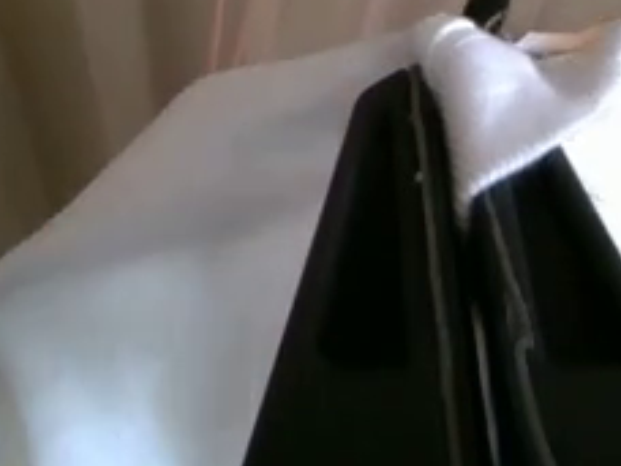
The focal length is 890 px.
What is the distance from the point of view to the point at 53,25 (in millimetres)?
975

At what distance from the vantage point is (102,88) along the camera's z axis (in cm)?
108.9

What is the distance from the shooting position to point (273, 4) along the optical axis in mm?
1072

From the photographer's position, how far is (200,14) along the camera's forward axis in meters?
1.044

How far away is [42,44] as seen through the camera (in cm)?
99.2

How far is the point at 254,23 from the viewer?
3.572 ft

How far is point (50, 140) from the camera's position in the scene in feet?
3.711
